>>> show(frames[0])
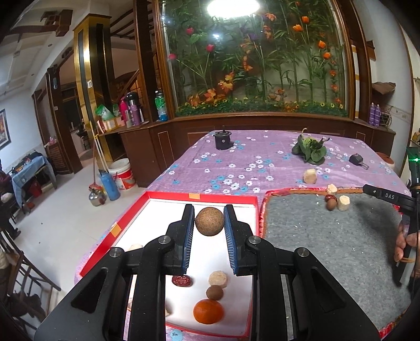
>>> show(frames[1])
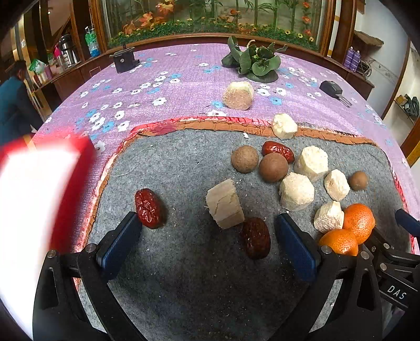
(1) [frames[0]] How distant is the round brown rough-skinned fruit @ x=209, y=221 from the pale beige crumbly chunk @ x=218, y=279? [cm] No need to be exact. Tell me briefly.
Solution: About 13 cm, straight-line.
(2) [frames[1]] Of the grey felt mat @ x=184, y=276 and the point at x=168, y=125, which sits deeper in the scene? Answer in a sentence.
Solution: The point at x=168, y=125 is farther.
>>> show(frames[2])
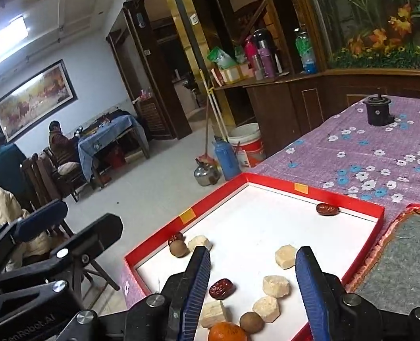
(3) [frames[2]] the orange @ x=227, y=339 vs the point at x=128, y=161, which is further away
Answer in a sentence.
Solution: The farther one is the point at x=128, y=161.
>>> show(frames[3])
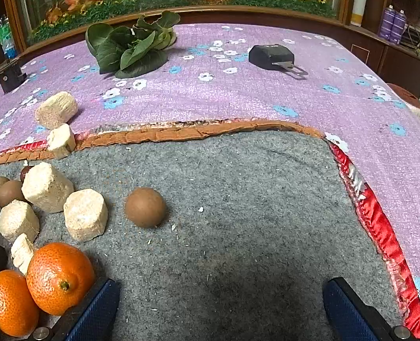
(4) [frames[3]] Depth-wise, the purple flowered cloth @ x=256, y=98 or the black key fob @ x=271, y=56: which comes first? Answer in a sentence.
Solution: The purple flowered cloth is closer.
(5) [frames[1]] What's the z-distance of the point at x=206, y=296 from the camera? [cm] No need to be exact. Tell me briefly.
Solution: 8 cm from the camera.
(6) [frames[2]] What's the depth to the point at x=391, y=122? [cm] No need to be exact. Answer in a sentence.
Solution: The camera is 45 cm from the point at x=391, y=122.
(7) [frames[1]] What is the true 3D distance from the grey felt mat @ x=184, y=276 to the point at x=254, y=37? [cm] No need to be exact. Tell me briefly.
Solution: About 127 cm.
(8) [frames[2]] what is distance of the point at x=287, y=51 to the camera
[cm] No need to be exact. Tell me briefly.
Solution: Roughly 145 cm from the viewpoint.
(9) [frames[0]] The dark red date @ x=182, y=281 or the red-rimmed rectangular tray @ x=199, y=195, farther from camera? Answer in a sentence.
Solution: That would be the red-rimmed rectangular tray.
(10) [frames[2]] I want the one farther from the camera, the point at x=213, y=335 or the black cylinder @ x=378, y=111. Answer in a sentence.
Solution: The black cylinder @ x=378, y=111 is further.
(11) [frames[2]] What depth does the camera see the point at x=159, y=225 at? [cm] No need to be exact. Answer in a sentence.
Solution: The camera is 189 cm from the point at x=159, y=225.
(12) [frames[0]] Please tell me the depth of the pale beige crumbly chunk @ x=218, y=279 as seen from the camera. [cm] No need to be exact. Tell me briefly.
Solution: About 18 cm from the camera.
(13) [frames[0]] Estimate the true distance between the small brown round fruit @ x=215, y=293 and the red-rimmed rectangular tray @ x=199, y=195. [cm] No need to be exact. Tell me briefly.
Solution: Roughly 21 cm.
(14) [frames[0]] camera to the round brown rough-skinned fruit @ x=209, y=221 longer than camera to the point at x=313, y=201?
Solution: No.
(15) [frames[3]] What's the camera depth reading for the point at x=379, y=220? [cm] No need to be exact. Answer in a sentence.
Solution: I'd estimate 11 cm.
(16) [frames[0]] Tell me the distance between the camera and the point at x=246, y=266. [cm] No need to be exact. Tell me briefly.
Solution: About 7 cm from the camera.
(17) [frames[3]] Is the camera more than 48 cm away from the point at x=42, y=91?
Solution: No.
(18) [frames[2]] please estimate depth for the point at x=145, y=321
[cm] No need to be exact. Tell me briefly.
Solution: Estimated at 7 cm.
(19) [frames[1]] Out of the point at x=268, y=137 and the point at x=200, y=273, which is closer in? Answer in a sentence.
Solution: The point at x=200, y=273 is nearer the lens.
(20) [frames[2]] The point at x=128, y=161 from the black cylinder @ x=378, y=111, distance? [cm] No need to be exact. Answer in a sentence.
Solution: The distance is about 377 cm.
